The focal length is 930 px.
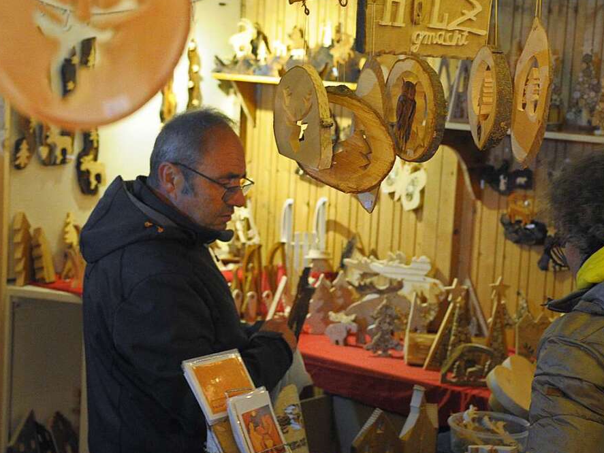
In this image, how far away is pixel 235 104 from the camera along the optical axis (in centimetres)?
460

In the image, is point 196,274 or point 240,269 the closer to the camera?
point 196,274

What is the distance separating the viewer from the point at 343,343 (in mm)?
3810

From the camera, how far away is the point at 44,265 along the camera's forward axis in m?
3.87

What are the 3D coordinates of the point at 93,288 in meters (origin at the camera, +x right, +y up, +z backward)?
(-0.56, -0.17, -2.48)

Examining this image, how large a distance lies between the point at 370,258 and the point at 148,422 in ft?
6.30

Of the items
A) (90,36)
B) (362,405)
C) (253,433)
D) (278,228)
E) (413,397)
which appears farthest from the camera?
(278,228)

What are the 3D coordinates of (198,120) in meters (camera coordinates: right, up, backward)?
(-0.28, 0.29, -2.52)

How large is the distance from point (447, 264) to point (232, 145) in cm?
170

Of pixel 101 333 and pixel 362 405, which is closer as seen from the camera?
pixel 101 333

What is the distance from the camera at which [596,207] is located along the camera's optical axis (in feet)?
5.95

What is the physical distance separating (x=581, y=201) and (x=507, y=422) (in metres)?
0.86

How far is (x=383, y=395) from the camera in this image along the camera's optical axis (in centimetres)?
345

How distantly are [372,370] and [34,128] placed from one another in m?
1.70

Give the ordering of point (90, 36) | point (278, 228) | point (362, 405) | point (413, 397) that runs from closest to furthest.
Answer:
point (90, 36), point (413, 397), point (362, 405), point (278, 228)

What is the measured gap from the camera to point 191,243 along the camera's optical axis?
2478 millimetres

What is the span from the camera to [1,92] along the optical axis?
0.89 m

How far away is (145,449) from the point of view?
7.73 ft

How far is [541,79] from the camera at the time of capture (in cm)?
197

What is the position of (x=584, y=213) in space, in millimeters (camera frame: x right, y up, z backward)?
(553, 26, -1825)

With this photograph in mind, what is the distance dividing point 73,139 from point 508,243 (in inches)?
74.7

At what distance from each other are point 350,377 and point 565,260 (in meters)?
1.61

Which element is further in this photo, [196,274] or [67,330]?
[67,330]
